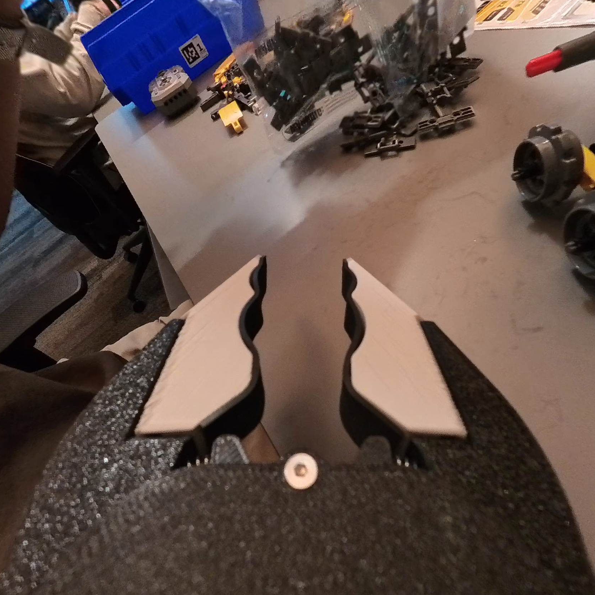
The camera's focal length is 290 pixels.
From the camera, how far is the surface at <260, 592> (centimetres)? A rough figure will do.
around 4 centimetres
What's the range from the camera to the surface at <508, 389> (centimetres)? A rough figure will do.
around 12 centimetres
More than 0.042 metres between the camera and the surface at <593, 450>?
yes
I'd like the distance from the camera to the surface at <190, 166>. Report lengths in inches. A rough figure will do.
around 13 inches
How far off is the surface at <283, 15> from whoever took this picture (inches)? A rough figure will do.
around 7 inches
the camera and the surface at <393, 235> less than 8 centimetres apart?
no
